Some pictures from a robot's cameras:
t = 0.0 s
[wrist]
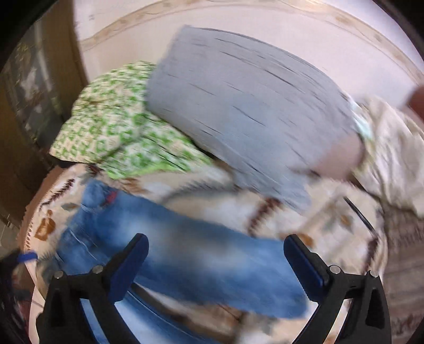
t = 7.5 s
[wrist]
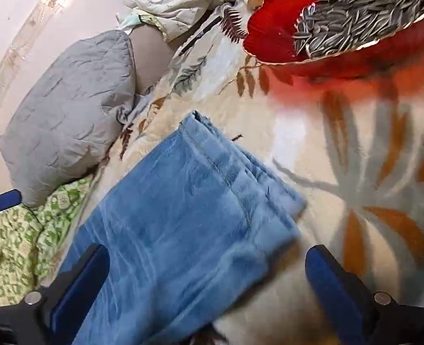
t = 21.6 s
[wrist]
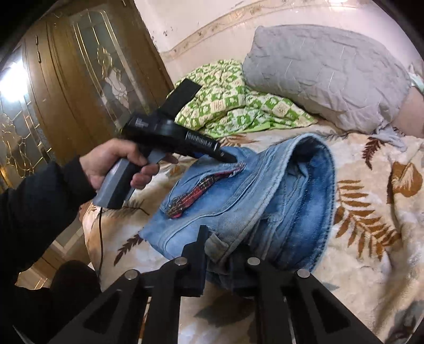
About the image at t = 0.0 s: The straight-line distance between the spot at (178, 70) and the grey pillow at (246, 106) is 233 millimetres.
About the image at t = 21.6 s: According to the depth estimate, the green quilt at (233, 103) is 464 millimetres from the camera.
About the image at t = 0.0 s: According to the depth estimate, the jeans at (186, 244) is 280 millimetres from the camera.
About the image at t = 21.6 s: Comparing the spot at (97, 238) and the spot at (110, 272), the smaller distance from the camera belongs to the spot at (110, 272).
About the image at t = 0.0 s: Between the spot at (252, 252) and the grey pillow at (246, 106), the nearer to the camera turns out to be the spot at (252, 252).
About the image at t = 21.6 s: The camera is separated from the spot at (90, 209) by 456 millimetres.
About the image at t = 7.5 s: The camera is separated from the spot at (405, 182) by 89 millimetres.
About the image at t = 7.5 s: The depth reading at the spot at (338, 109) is 135 millimetres.
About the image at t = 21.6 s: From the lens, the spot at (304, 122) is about 385 millimetres away.
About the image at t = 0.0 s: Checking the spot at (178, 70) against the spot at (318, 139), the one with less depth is the spot at (318, 139).
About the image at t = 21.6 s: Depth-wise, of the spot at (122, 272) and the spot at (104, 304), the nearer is the spot at (104, 304).
